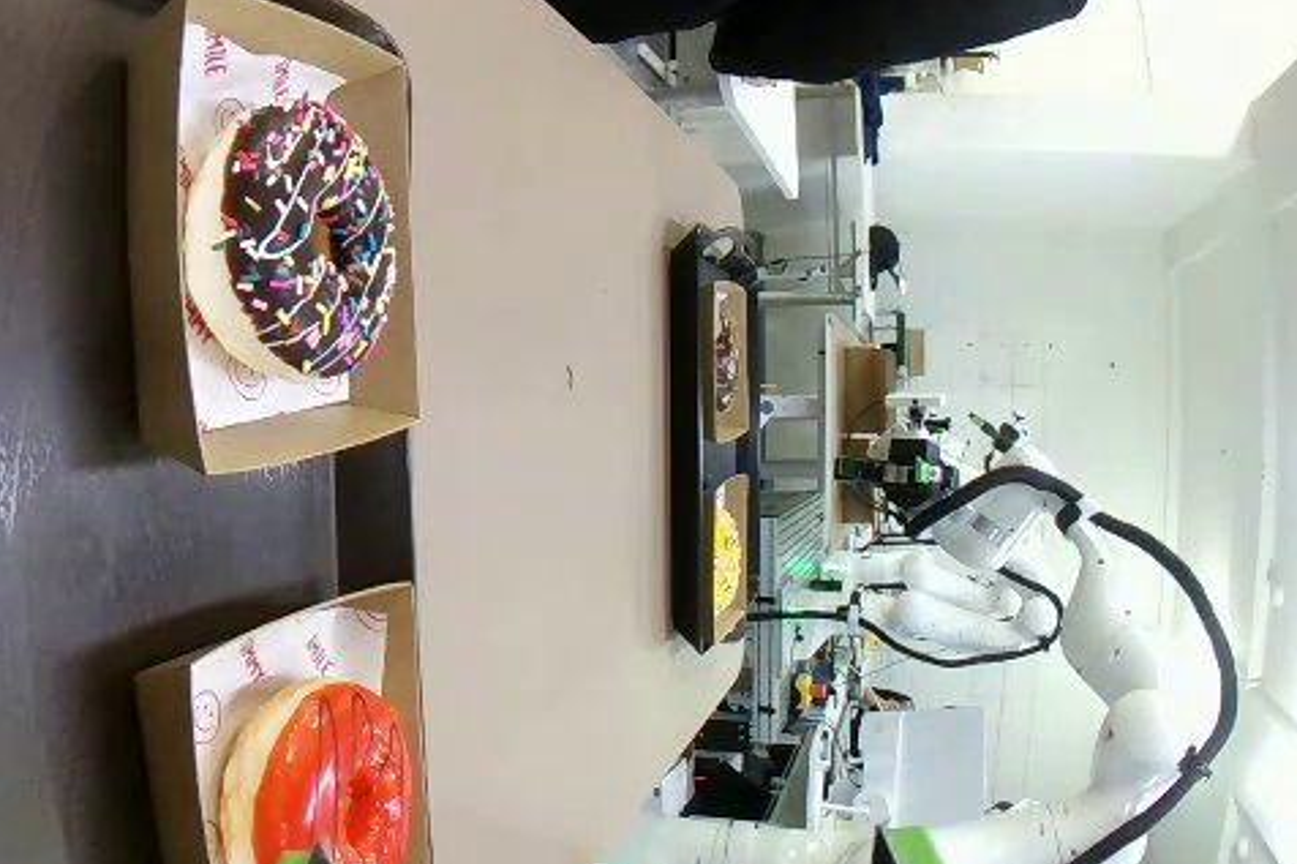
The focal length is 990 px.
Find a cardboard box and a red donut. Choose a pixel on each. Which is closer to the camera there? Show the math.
Cardboard box: pixel (726, 426), depth: about 92.3 cm
Red donut: pixel (314, 772), depth: about 31.6 cm
Compare the depths: 31.6 < 92.3
Answer: red donut
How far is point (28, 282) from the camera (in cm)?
23.3
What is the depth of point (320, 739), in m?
0.32
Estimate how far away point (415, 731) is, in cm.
39.5
